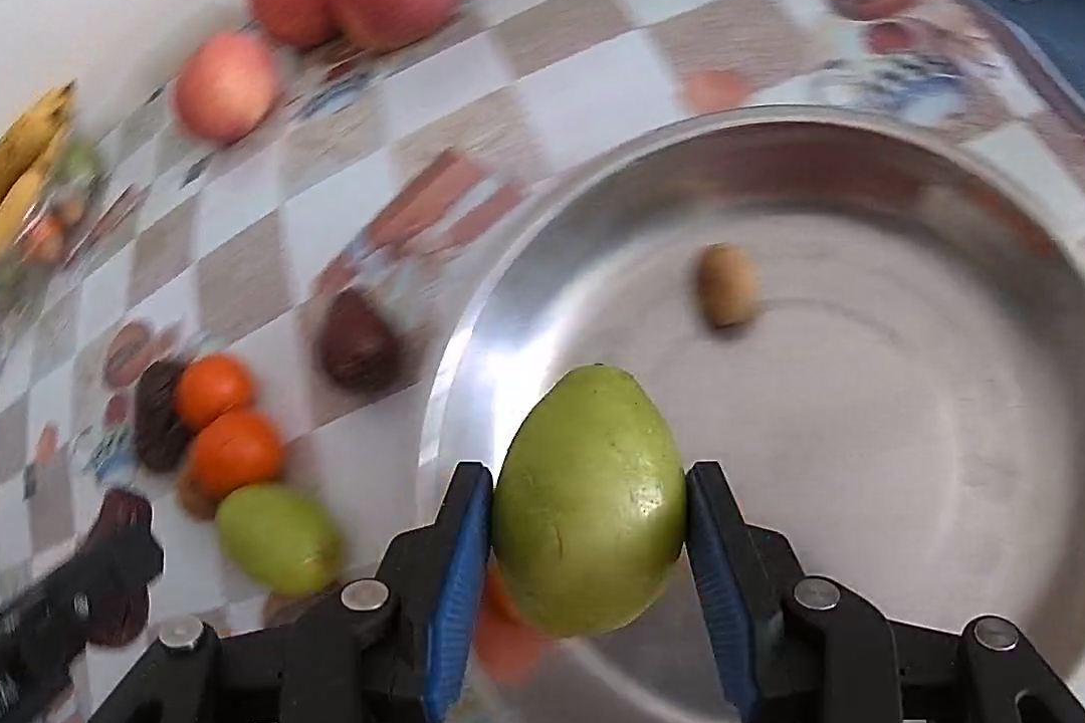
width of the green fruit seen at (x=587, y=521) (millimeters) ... 35
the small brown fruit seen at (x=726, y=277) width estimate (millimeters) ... 21
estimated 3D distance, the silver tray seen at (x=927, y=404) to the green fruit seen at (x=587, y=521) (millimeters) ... 142
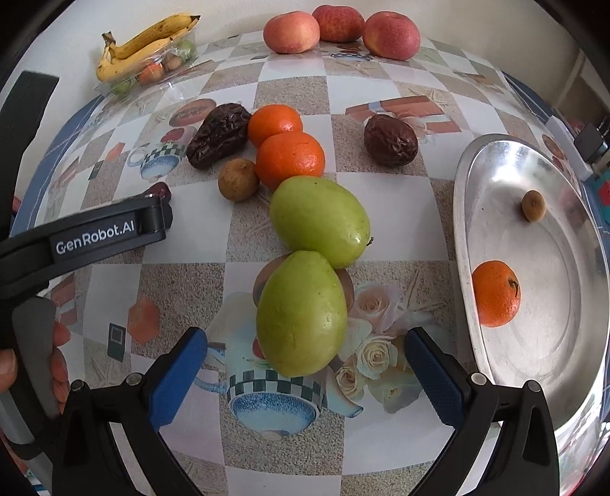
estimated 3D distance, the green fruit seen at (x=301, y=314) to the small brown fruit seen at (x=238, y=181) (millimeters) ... 85
